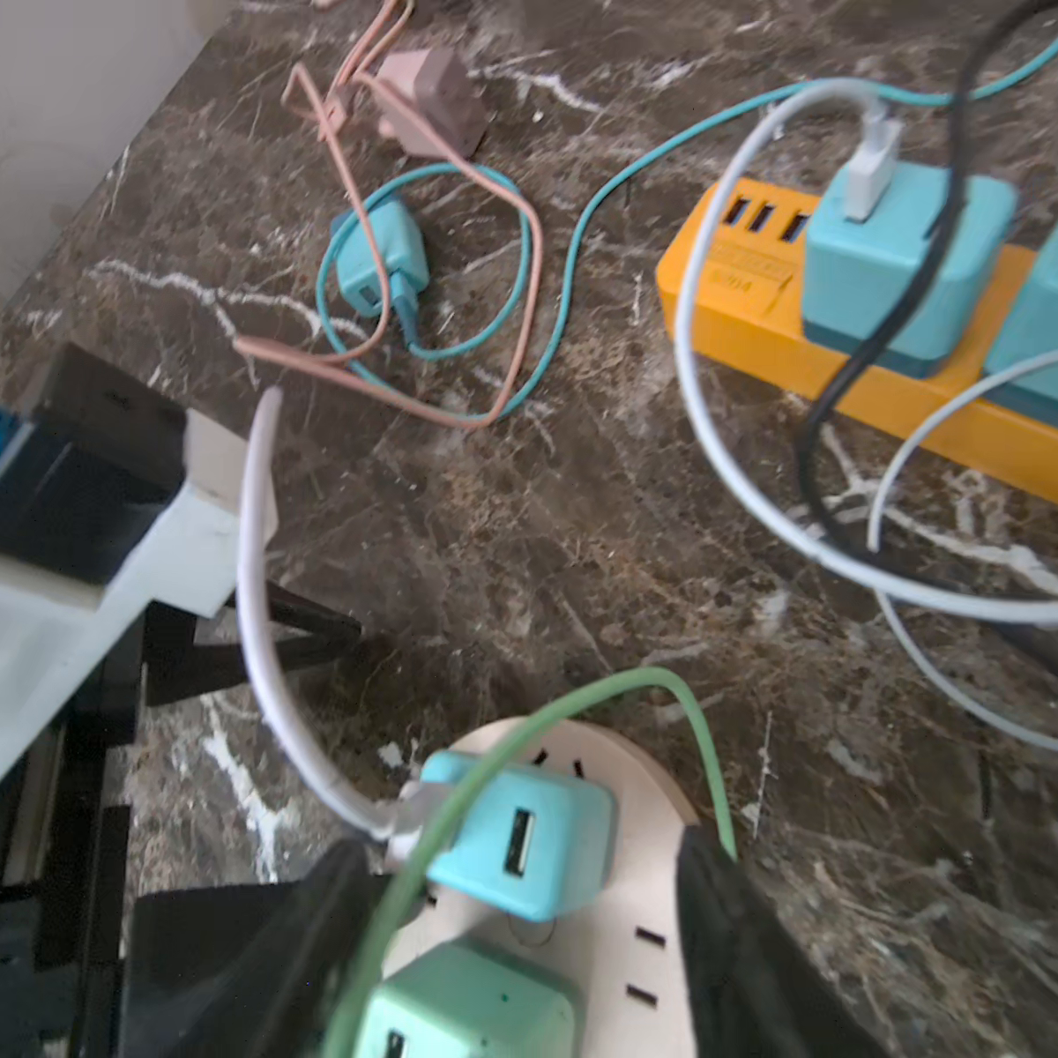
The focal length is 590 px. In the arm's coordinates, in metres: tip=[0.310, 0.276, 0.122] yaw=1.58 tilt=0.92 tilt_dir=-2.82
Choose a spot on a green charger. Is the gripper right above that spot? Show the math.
Green charger: pixel (474, 1008)
Where the gripper would land: (599, 834)
Offset right in the image ≈ -0.030 m
Offset up in the image ≈ -0.034 m
Image right, in the arm's axes = (cos(yaw), sin(yaw)) = (cos(1.58), sin(1.58)) = (-0.009, 1.000)
Image up, in the arm's axes = (-sin(yaw), cos(yaw)) = (-1.000, -0.009)
Move = offset right × image right + offset up × image up = -0.030 × (-0.009, 1.000) + (-0.034) × (-1.000, -0.009) = (0.034, -0.030) m
New position = tip + move = (0.310, 0.276) + (0.034, -0.030) = (0.344, 0.246) m
Length of the move = √(0.034² + (-0.030)²) = 0.045 m
Lined up (within 0.02 m)? 0.045 ≥ 0.02, so no
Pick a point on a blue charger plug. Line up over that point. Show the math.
Blue charger plug: pixel (521, 843)
Where the gripper would land: (599, 834)
Offset right in the image ≈ -0.014 m
Offset up in the image ≈ -0.001 m
Image right, in the arm's axes = (cos(yaw), sin(yaw)) = (cos(1.58), sin(1.58)) = (-0.009, 1.000)
Image up, in the arm's axes = (-sin(yaw), cos(yaw)) = (-1.000, -0.009)
Move = offset right × image right + offset up × image up = -0.014 × (-0.009, 1.000) + (-0.001) × (-1.000, -0.009) = (0.001, -0.014) m
New position = tip + move = (0.310, 0.276) + (0.001, -0.014) = (0.311, 0.262) m
Length of the move = √(0.001² + (-0.014)²) = 0.014 m
Already lined up (within 0.02 m)? 0.014 < 0.02, so yes
